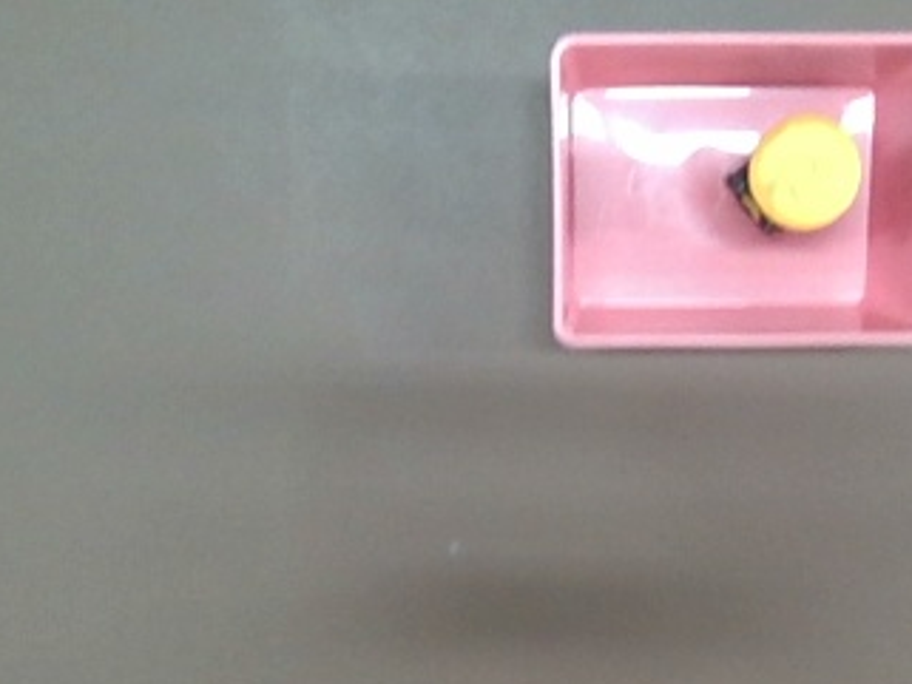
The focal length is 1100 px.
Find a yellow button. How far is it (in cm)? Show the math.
Pixel: (808, 163)
Endpoints: (748, 174), (862, 174)
Size in the image = 862 - 748 = 114 px
Real size ≈ 4.0 cm
Distance = focal length · real size / size in the image = 1100 · 4.0 / 114 = 38.6 cm
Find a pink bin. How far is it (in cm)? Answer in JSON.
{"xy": [663, 268], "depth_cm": 46.9}
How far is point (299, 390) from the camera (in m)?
0.48
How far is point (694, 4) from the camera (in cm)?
44.6
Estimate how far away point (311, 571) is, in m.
0.50
